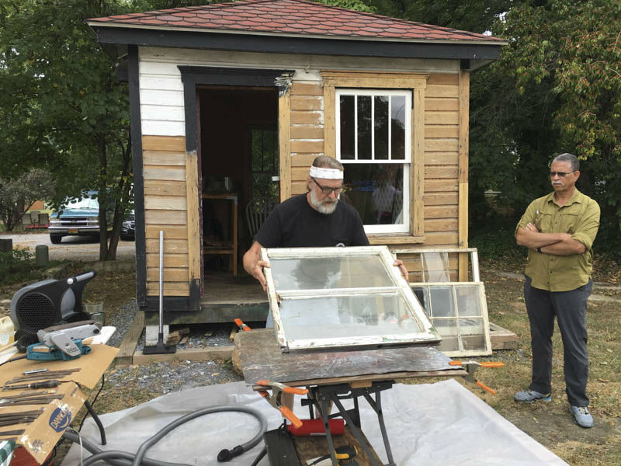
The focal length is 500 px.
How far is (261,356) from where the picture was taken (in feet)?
8.41

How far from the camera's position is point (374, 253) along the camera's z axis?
292 centimetres

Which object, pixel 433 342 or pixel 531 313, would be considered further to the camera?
pixel 531 313

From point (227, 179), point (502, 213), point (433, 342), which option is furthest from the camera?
point (502, 213)

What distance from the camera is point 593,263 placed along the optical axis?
1066 cm

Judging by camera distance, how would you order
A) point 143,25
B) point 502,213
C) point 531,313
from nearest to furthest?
point 531,313
point 143,25
point 502,213

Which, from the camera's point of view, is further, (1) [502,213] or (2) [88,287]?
(1) [502,213]

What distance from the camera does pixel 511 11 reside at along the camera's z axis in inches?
366

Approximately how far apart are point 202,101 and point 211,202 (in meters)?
1.84

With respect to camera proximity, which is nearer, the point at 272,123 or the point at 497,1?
the point at 272,123

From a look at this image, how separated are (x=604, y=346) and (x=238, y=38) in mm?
5055

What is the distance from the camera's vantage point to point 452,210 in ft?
18.8

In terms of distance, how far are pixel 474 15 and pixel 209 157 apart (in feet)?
24.2

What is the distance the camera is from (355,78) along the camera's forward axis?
17.8 ft

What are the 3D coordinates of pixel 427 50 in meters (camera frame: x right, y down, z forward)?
(1.26, -1.97, 5.34)

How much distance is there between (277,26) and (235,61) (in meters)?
0.57

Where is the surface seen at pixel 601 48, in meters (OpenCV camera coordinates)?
(4.34, -2.76, 7.41)

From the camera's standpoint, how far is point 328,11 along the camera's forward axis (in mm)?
6238

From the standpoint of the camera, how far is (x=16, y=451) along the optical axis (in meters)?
2.04

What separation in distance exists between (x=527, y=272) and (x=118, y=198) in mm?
8132

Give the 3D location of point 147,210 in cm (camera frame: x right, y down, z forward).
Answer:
(-169, -24, 514)

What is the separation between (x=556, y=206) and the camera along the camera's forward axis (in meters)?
3.72

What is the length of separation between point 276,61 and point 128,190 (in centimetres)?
573
